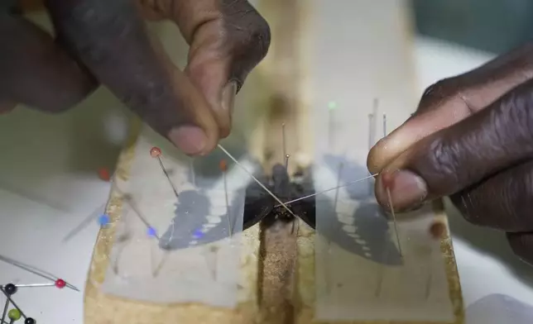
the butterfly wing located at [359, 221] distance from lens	22 cm.
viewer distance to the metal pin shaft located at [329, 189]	22 cm.
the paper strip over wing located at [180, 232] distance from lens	21 cm.
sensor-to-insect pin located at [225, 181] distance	22 cm.
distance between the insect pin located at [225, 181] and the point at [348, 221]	3 cm.
